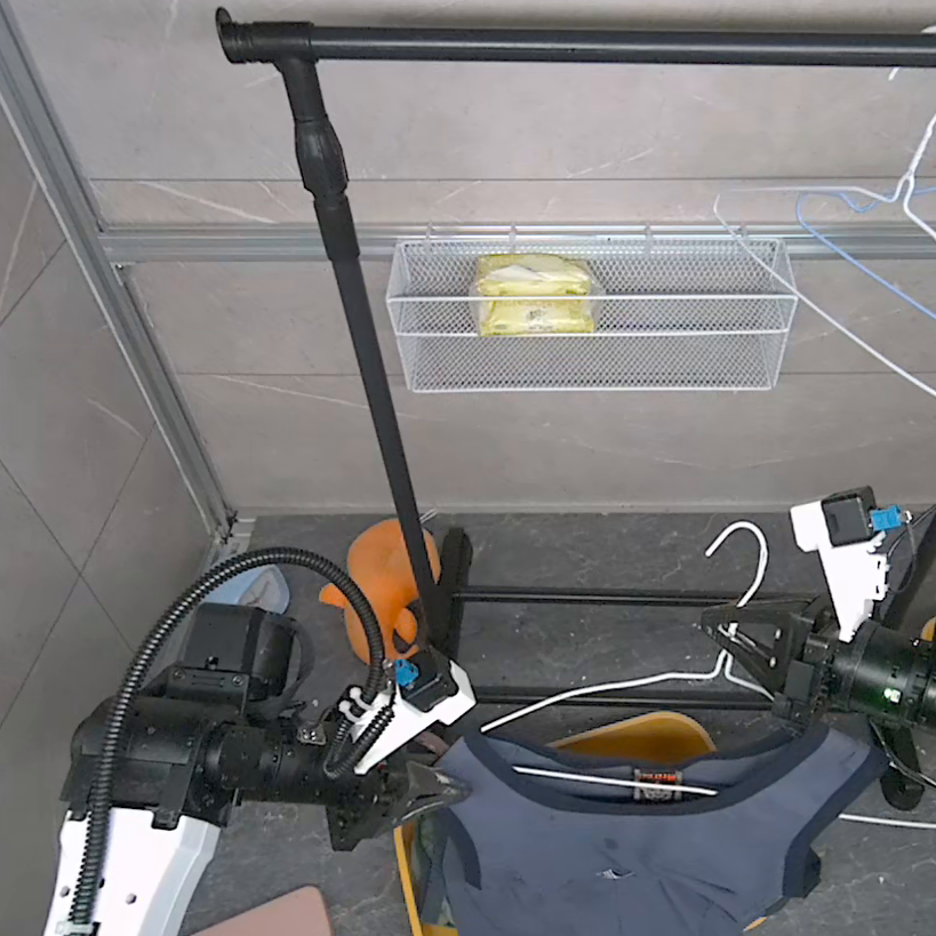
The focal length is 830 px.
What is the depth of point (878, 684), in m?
0.518
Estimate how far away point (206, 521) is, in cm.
124.6
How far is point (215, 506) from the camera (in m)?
1.237
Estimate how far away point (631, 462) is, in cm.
119.2
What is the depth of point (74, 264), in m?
0.924
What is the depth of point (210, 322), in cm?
102.4
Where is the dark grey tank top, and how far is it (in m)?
(560, 878), 0.750 m
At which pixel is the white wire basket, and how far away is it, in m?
(512, 313), 0.879 m
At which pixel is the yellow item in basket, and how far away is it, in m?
(520, 295), 0.887 m
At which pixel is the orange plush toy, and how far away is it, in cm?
(378, 552), 107.4 cm
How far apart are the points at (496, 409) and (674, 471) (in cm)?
27.5
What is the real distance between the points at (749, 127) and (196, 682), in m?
0.751
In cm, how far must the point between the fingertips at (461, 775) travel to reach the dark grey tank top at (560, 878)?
17.1
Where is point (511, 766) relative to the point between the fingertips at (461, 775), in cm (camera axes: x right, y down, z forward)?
3.8, -0.5, 1.2
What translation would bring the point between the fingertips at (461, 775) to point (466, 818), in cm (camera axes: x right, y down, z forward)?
0.1, 4.0, 2.3
